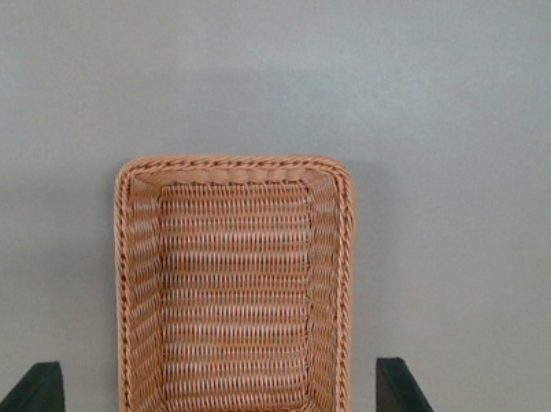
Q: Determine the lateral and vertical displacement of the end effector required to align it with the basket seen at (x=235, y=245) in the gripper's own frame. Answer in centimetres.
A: left 0.8 cm, down 6.9 cm
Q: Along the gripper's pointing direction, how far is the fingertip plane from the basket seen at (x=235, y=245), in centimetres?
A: 42.9 cm
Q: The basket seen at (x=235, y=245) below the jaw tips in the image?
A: no
